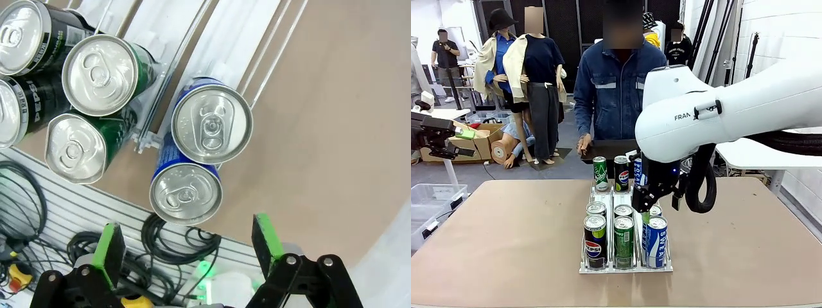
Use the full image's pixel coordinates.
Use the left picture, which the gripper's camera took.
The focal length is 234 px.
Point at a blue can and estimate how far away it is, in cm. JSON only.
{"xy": [187, 193], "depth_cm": 16.0}
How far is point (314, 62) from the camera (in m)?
0.266
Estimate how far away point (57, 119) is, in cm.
13.0
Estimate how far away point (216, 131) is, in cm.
14.4
